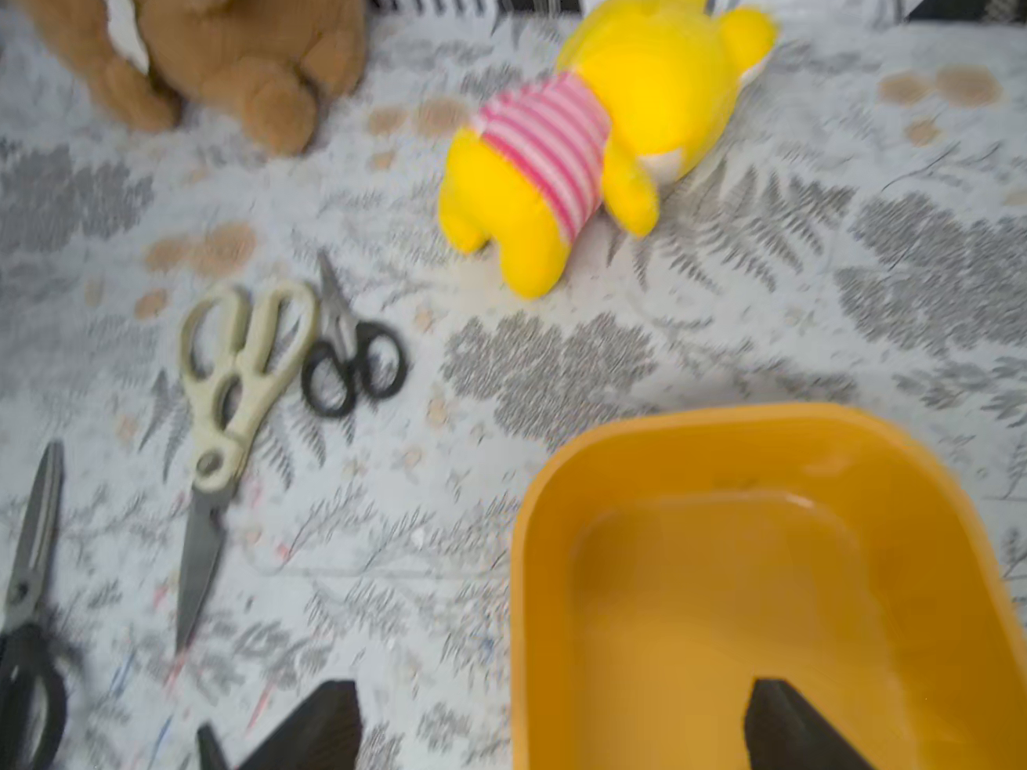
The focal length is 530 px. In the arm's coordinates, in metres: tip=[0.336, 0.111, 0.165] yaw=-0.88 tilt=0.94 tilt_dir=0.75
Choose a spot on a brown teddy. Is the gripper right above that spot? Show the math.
Brown teddy: at (249, 8)
Going straight down, the gripper lands at: (583, 703)
Error right in the image ≈ -0.205 m
Error up in the image ≈ 0.369 m
Image right, in the arm's axes = (cos(yaw), sin(yaw)) = (cos(-0.88), sin(-0.88)) = (0.637, -0.771)
Image up, in the arm's axes = (-sin(yaw), cos(yaw)) = (0.771, 0.637)
Move = error right × image right + error up × image up = -0.205 × (0.637, -0.771) + 0.369 × (0.771, 0.637) = (0.154, 0.393) m
New position = tip + move = (0.336, 0.111) + (0.154, 0.393) = (0.490, 0.504) m
Distance to move = √(0.154² + 0.393²) = 0.422 m
Lined up (within 0.02 m)? 0.422 ≥ 0.02, so no
